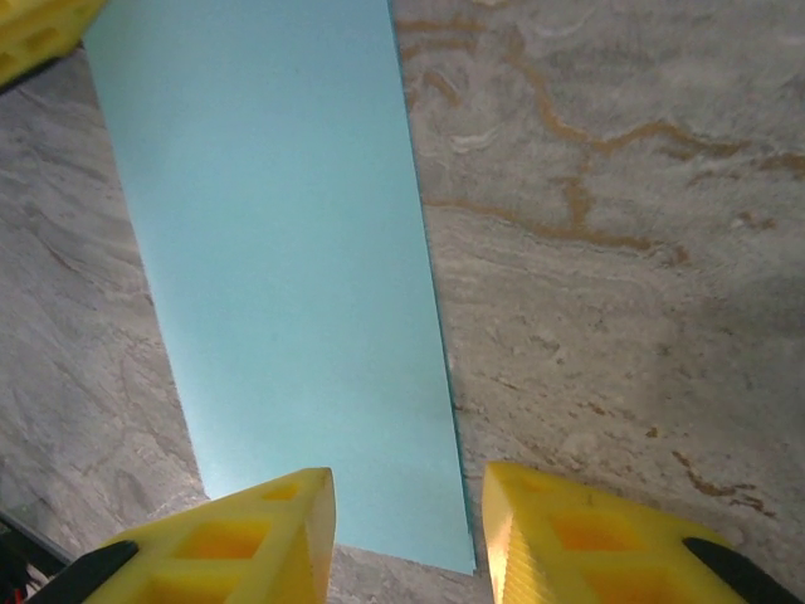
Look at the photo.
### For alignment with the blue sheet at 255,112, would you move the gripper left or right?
left

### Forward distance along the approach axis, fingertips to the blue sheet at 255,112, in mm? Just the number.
49

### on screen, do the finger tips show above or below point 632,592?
above

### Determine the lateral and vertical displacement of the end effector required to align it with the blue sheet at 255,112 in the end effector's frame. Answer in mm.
34 left and 64 up

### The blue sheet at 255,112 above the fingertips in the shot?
yes

